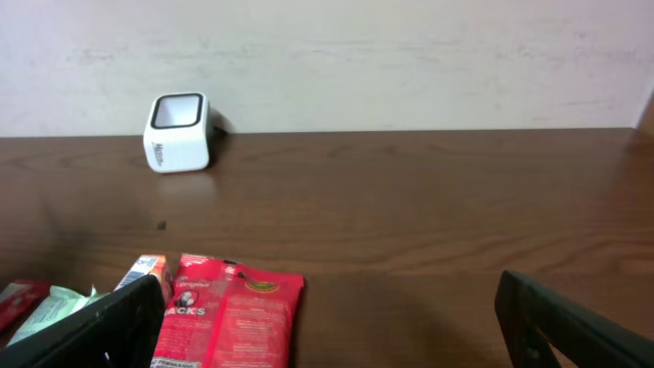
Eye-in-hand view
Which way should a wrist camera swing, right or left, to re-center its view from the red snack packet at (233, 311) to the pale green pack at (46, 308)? Left.
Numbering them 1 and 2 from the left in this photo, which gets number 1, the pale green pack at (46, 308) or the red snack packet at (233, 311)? The pale green pack.
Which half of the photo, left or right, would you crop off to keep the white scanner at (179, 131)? Right.
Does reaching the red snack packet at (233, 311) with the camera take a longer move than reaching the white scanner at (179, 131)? No.
